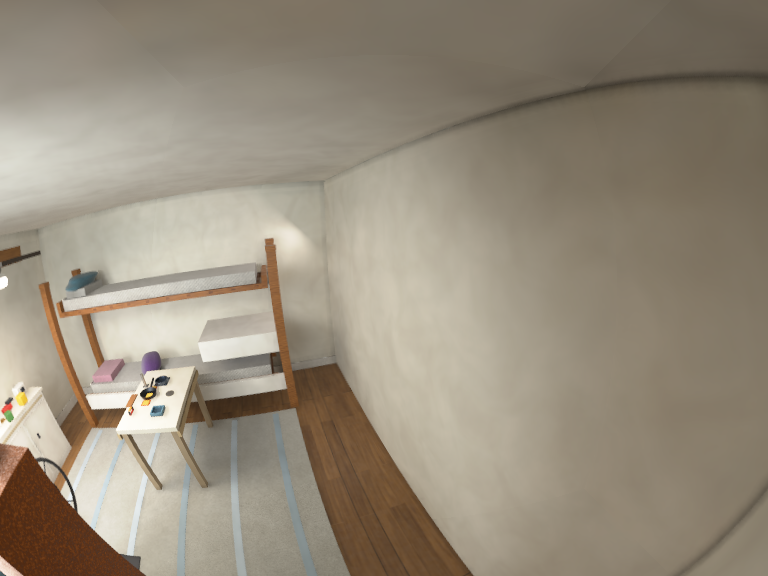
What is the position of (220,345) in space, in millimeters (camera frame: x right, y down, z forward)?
(-1758, 618, 2817)

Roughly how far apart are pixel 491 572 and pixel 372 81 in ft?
7.864

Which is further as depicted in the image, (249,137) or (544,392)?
(249,137)

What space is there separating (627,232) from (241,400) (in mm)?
3978

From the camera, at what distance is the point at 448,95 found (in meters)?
0.774

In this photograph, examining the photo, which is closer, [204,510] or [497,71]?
[497,71]

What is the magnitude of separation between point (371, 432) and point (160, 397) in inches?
83.63

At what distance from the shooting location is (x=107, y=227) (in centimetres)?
257.6

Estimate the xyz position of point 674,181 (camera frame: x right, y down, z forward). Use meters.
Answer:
(0.651, -0.238, 0.404)

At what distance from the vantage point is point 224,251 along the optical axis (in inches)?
131.36

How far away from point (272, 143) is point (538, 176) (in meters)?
1.233

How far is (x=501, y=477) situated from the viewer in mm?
1082

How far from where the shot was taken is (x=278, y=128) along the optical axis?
1062mm

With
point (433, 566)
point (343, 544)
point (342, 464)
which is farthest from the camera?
point (342, 464)

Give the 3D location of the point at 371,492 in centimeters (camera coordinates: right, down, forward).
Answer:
(-10.6, 173.4, 210.1)

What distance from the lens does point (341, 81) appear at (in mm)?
663

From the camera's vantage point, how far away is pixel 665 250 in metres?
0.461

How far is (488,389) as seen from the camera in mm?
1158

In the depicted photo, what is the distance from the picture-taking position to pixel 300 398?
3.423 meters

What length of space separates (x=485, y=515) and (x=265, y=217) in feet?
12.082

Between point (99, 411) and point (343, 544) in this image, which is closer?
point (343, 544)

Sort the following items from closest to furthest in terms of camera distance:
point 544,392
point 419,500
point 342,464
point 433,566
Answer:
point 544,392 < point 433,566 < point 419,500 < point 342,464

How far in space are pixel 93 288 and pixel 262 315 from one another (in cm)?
227.7
